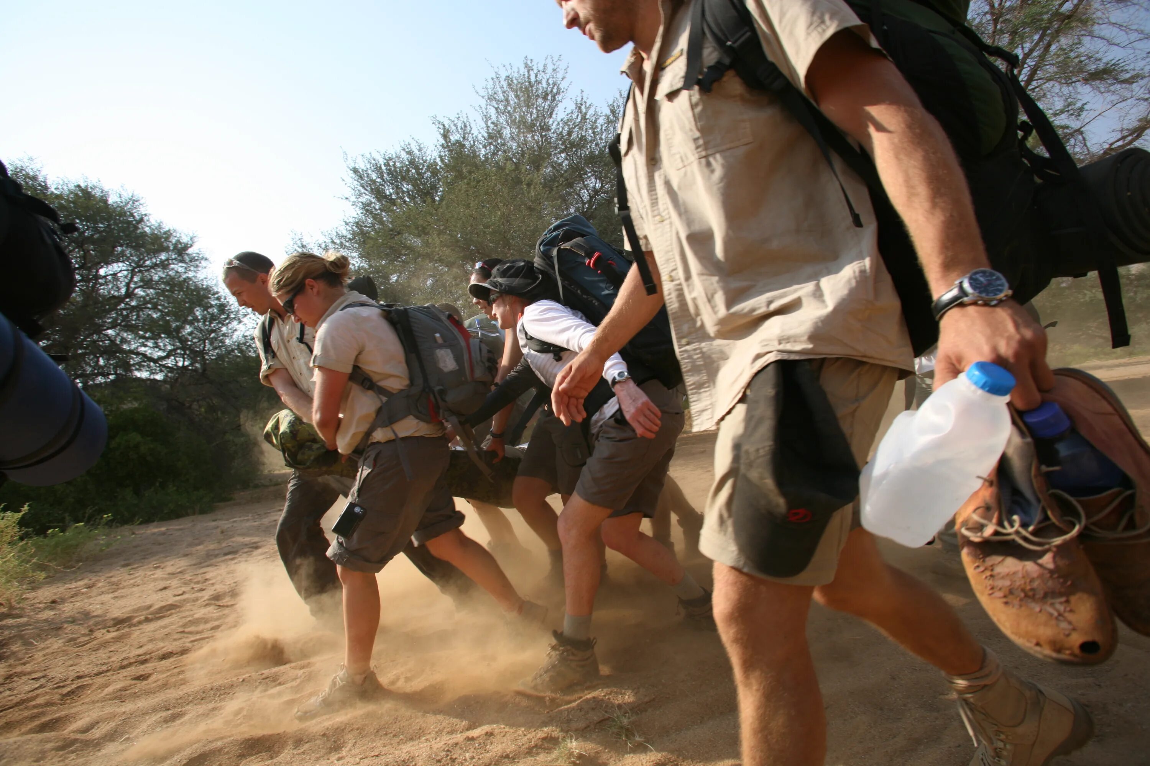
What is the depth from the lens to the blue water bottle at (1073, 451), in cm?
127.7
